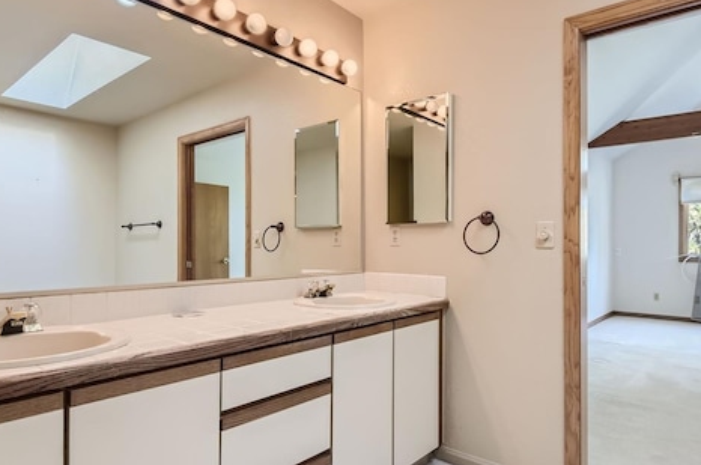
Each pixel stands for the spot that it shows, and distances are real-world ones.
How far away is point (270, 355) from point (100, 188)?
0.91 m

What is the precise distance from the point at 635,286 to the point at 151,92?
7275 mm

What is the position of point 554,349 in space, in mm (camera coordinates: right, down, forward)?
(892, 515, 1849)

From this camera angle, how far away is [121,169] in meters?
1.71

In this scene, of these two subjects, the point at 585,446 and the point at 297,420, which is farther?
the point at 585,446

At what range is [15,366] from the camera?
3.06 feet

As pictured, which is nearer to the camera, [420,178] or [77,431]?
[77,431]

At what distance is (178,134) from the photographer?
72.6 inches

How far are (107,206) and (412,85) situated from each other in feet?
5.27

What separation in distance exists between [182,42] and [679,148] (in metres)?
7.13

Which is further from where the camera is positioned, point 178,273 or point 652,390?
point 652,390

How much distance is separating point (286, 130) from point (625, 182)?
6.43m

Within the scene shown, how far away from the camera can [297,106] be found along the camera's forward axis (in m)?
2.33

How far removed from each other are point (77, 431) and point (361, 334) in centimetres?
98

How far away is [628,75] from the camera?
3908 millimetres

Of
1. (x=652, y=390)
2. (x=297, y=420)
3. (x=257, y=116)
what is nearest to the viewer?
(x=297, y=420)

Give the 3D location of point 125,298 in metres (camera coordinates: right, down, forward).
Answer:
(-0.82, 0.25, 1.61)

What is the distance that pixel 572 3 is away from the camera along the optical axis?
186 centimetres

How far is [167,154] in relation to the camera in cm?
181

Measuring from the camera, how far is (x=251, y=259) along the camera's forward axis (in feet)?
6.80

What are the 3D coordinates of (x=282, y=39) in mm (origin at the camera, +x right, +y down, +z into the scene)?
(-318, -898, 2109)

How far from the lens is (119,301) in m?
1.60

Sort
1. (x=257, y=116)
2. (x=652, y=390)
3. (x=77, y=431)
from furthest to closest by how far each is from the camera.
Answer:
(x=652, y=390)
(x=257, y=116)
(x=77, y=431)
